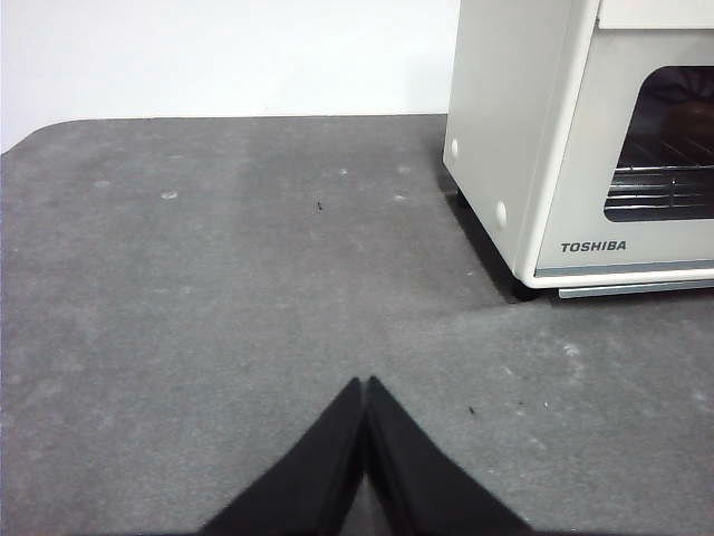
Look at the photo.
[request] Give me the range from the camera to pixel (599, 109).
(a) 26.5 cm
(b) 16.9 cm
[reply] a
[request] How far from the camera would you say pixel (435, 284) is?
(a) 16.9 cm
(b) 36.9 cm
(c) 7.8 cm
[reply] b
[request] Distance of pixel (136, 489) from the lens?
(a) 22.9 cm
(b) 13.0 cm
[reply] a
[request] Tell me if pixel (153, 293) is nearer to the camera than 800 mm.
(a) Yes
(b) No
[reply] a
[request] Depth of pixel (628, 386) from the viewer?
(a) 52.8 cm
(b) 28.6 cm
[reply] b
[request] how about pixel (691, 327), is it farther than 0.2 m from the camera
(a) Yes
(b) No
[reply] a
